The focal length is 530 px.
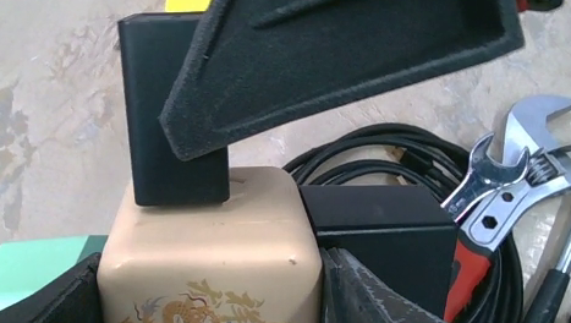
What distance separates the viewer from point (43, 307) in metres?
0.099

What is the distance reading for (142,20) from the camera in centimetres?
12.4

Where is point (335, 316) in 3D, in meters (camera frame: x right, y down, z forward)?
(0.012, 0.038, 0.129)

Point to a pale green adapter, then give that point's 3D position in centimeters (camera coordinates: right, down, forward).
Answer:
(7, 288), at (-7.9, 3.6, 14.4)

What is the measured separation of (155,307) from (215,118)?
0.157 feet

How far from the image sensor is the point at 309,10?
0.383 feet

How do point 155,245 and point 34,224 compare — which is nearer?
point 155,245

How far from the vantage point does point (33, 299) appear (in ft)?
0.340

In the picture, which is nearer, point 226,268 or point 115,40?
point 226,268

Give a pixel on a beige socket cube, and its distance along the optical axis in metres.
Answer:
[210, 302], 0.126 metres

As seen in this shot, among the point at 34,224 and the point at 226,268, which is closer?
the point at 226,268

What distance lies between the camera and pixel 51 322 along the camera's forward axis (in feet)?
0.318

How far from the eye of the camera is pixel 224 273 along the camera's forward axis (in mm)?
124

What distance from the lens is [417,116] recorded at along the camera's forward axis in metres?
0.372

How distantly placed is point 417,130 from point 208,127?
0.845ft

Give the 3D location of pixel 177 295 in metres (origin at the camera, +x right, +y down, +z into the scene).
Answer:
(-0.026, 0.032, 0.124)

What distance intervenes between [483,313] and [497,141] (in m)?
0.117

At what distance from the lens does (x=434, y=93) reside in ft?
1.239

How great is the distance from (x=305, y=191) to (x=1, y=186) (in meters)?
0.289
